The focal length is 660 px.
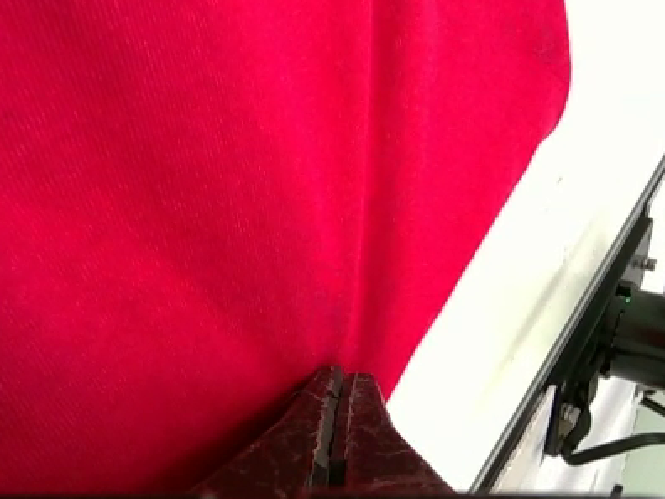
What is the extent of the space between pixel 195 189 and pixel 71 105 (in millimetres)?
23

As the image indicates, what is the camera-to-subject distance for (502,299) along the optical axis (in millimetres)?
256

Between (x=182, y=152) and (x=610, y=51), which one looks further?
(x=610, y=51)

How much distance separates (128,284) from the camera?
0.103 meters

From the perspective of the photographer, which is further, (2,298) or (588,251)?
(588,251)

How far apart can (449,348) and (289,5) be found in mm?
138

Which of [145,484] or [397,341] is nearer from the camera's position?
[145,484]

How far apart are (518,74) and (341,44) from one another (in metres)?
0.091

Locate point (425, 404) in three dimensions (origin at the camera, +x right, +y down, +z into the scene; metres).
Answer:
(0.031, 0.051, 0.214)

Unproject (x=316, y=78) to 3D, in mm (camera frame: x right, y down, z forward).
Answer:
(-3, -31, 124)

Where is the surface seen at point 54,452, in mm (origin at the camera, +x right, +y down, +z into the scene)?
(-42, 31, 99)

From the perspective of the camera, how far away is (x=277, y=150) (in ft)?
0.381

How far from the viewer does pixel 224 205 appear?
111 millimetres

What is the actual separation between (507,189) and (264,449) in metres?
0.149

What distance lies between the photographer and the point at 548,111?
22.7 cm

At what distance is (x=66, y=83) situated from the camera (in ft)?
0.289

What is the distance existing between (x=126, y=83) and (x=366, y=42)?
56mm

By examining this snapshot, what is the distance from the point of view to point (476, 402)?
0.854ft

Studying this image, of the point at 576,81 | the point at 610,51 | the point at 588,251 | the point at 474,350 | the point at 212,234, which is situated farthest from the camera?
the point at 588,251

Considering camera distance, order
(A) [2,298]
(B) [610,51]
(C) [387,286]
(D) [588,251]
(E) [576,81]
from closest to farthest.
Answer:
(A) [2,298] → (C) [387,286] → (E) [576,81] → (B) [610,51] → (D) [588,251]

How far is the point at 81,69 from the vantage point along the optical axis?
0.291 feet

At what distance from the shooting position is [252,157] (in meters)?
0.112

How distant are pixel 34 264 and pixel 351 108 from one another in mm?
69
